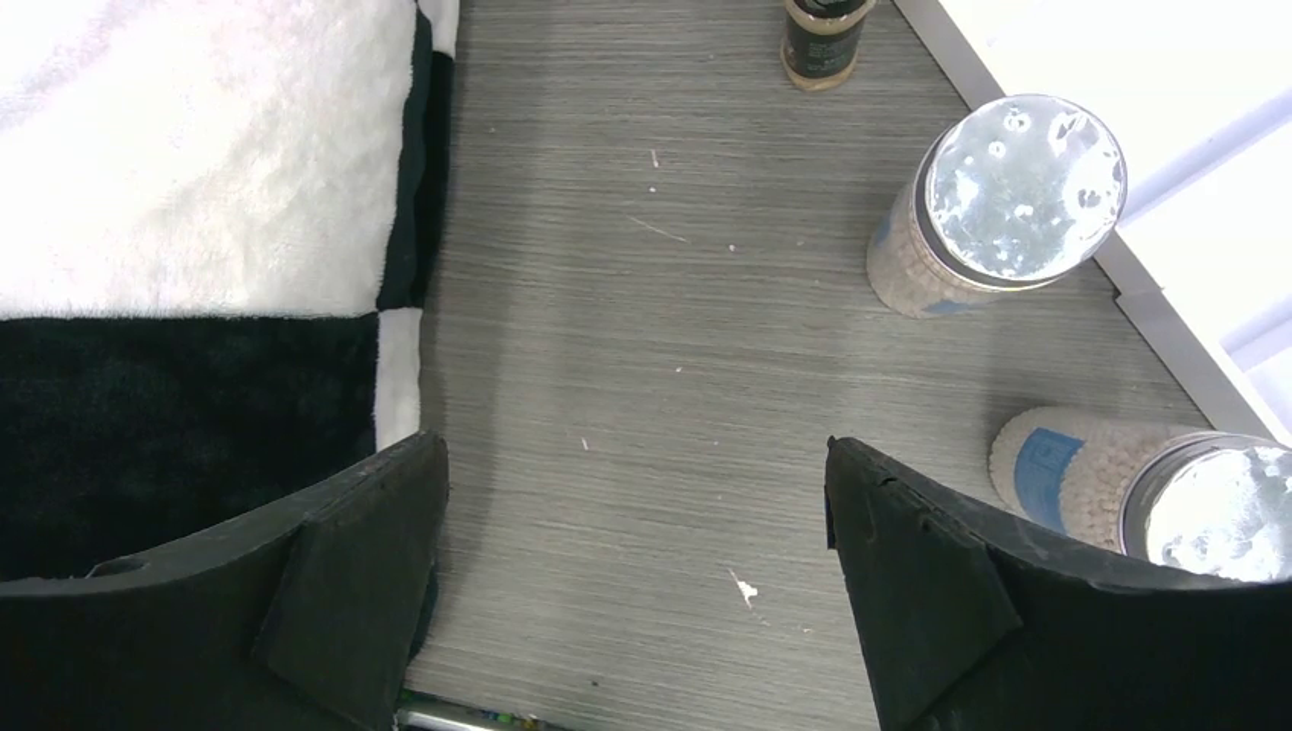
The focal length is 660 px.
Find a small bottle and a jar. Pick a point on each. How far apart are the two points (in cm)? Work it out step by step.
Small bottle: pixel (1169, 494), depth ≈ 18.8 cm
Jar: pixel (1007, 209), depth ≈ 19.6 cm
Gap in the image plane ≈ 9.4 cm
Depth gap = 19.6 - 18.8 = 0.8 cm
Total distance = √(gap in the image plane² + depth gap²) = √(9.4² + 0.8²) = 9.4 cm
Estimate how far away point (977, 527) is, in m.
0.089
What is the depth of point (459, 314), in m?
0.395
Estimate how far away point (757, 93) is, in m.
0.357
